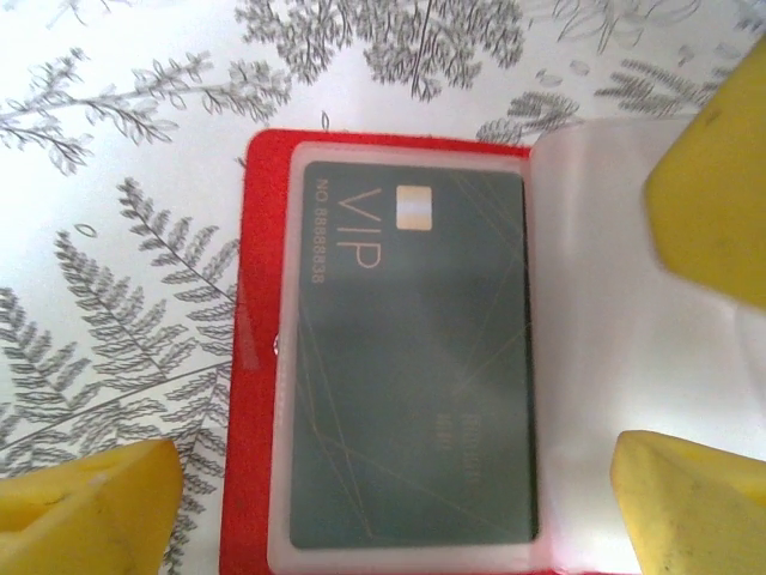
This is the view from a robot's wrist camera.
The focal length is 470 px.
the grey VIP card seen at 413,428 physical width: 5.4cm
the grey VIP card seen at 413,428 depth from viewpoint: 10.2cm
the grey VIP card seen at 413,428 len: 8.5cm
